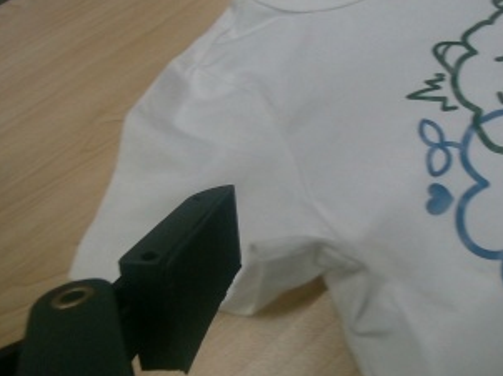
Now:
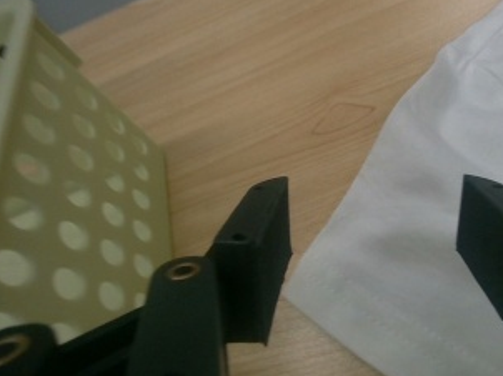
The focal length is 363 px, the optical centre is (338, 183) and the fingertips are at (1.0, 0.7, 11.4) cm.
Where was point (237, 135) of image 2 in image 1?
[14, 171]
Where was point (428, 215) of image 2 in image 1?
[173, 184]
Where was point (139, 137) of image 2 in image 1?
out of view
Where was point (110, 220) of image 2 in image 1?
out of view
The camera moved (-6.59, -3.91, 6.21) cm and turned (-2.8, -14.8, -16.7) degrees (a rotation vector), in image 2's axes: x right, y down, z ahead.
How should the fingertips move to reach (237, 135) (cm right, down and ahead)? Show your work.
Same point in image 1: (14, 171)
Lens distortion: small
Without the rotation = (14, 171) rotated by (2.8, 14.8, 16.7) degrees = (167, 90)
Parallax in x = 167 - 237 = -70 px
Pixels from centre = 167 - 338 = -171 px
Depth = (focal length · move right - pixels from centre · move ahead) / parallax = (363 · (-6.59) - (-171) · 6.21) / (-70) = (-2392.17 - (-1061.91)) / (-70) = -1330.26 / (-70) = 19.0 cm
Right of the camera = (x - centre x) · depth / focal length = (237 - 338) · 19.0 / 363 = -5.3 cm
Down from the camera = (y - centre y) · depth / focal length = (135 - 183) · 19.0 / 363 = -2.5 cm
Offset = (right, down, depth) - fingertips = (-5.3, -2.5, 19.0) - (1.0, 0.7, 11.4) = (-6.3, -3.2, 7.6) cm
Between the fingers? no
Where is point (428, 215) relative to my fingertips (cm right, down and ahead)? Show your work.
Same point in image 1: (173, 184)
Lens distortion: small
Without the rotation = (173, 184) rotated by (2.8, 14.8, 16.7) degrees = (283, 136)
Parallax in x = 283 - 428 = -145 px
Pixels from centre = 283 - 338 = -55 px
Depth = (focal length · move right - pixels from centre · move ahead) / parallax = (363 · (-6.59) - (-55) · 6.21) / (-145) = (-2392.17 - (-341.55)) / (-145) = -2050.62 / (-145) = 14.1 cm
Right of the camera = (x - centre x) · depth / focal length = (428 - 338) · 14.1 / 363 = 3.5 cm
Down from the camera = (y - centre y) · depth / focal length = (215 - 183) · 14.1 / 363 = 1.2 cm
Offset = (right, down, depth) - fingertips = (3.5, 1.2, 14.1) - (1.0, 0.7, 11.4) = (2.5, 0.5, 2.7) cm
Between the fingers? no
